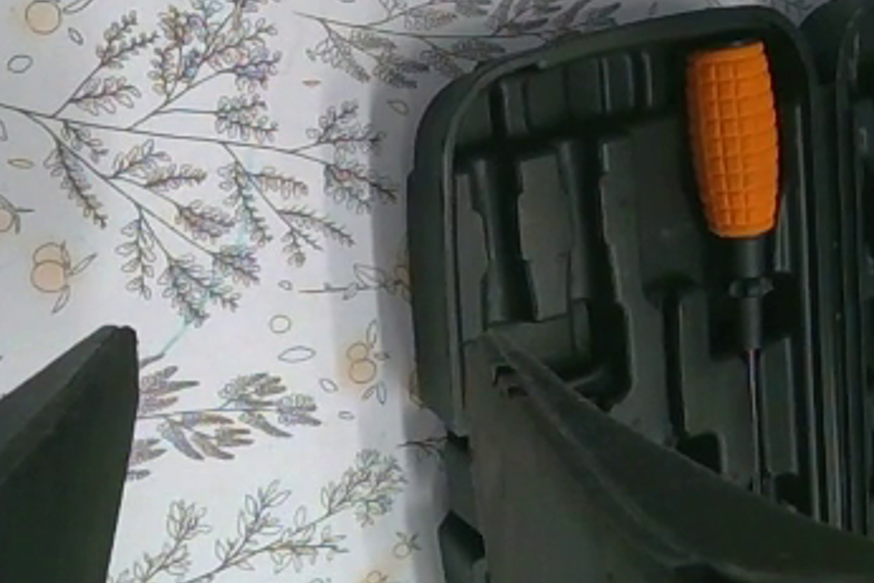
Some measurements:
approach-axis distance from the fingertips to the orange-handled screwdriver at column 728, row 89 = 15 cm
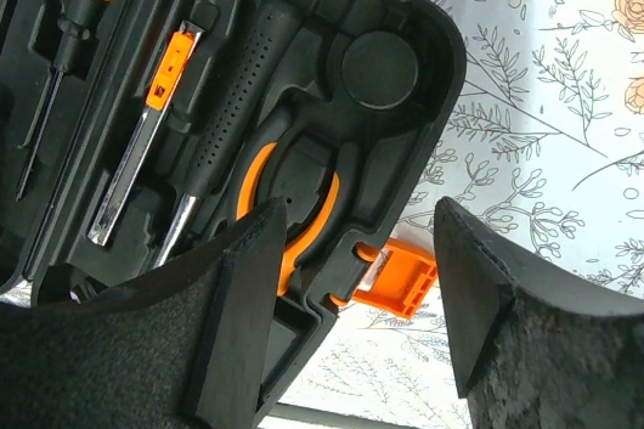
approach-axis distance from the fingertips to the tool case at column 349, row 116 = 7 cm
